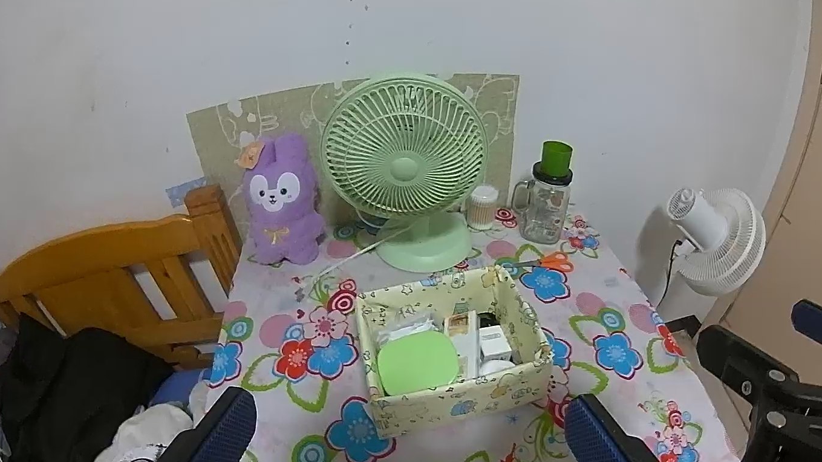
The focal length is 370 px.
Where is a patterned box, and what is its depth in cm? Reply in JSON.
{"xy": [486, 289], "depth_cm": 48.6}
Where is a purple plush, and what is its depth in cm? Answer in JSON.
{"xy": [281, 185], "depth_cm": 57.7}
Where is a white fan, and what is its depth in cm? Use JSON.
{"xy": [721, 224], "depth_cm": 64.2}
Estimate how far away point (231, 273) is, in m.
0.710
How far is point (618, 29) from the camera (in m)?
0.509
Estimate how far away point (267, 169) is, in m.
0.573
